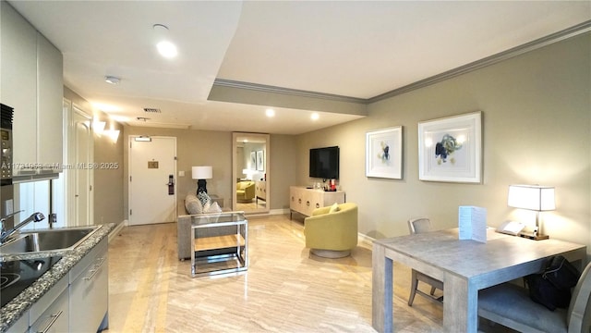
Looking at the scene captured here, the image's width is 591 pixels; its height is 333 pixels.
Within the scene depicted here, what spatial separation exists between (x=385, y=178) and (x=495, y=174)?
1.60m

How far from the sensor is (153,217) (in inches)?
236

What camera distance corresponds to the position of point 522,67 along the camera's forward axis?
2561 mm

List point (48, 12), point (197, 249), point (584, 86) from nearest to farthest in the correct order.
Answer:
point (48, 12) → point (584, 86) → point (197, 249)

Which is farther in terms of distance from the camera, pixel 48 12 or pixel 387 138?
pixel 387 138

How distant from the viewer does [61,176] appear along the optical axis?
3.02 m

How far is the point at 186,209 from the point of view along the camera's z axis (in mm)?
4336

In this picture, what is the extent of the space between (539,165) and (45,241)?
13.9 ft

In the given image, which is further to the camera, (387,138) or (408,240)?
(387,138)

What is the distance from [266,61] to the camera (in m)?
2.86

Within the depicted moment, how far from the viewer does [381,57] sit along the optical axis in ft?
9.09

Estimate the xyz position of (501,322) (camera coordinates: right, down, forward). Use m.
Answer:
(1.35, 1.02, 1.73)

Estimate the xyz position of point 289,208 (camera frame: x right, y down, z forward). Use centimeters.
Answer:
(-16, 115, 725)

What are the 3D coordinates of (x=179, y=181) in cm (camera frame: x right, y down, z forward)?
(-275, 36, 625)

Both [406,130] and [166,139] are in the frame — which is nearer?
[406,130]

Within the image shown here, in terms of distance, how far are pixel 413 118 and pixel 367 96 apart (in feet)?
3.04

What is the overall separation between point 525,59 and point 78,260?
3937 millimetres

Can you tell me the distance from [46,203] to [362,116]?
171 inches

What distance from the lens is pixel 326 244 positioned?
3.77 metres

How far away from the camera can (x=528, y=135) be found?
252cm

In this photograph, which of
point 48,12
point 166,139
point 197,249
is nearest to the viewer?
point 48,12

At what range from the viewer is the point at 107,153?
4645 millimetres

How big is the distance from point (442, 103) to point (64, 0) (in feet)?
11.9
